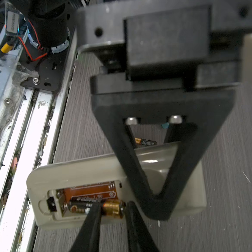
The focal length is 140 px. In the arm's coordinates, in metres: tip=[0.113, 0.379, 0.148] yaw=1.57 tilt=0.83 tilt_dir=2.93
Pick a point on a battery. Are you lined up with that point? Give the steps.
Battery: at (111, 211)
Spot straight below the gripper: (111, 207)
Gap right in the picture: about -0.001 m
Gap up in the picture: about -0.002 m
Picture right, in the arm's axes = (cos(yaw), sin(yaw)) = (cos(1.57), sin(1.57)) = (0.001, 1.000)
Picture up, in the arm's axes = (-sin(yaw), cos(yaw)) = (-1.000, 0.001)
Move = gap right * picture right + gap up * picture up = -0.001 * (0.001, 1.000) + (-0.002) * (-1.000, 0.001) = (0.002, -0.001) m
Goal = tip + move = (0.113, 0.379) + (0.002, -0.001) = (0.115, 0.378) m
Distance to move = sqrt(0.002^2 + (-0.001)^2) = 0.002 m
Lined up (within 0.02 m)? 0.002 < 0.02, so yes
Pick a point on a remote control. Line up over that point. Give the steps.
Remote control: at (83, 172)
Spot straight below the gripper: (111, 207)
Gap right in the picture: about -0.021 m
Gap up in the picture: about 0.022 m
Picture right, in the arm's axes = (cos(yaw), sin(yaw)) = (cos(1.57), sin(1.57)) = (0.001, 1.000)
Picture up, in the arm's axes = (-sin(yaw), cos(yaw)) = (-1.000, 0.001)
Move = gap right * picture right + gap up * picture up = -0.021 * (0.001, 1.000) + 0.022 * (-1.000, 0.001) = (-0.022, -0.021) m
Goal = tip + move = (0.113, 0.379) + (-0.022, -0.021) = (0.091, 0.358) m
Distance to move = sqrt((-0.022)^2 + (-0.021)^2) = 0.030 m
Lined up already (within 0.02 m)? 0.030 >= 0.02, so no
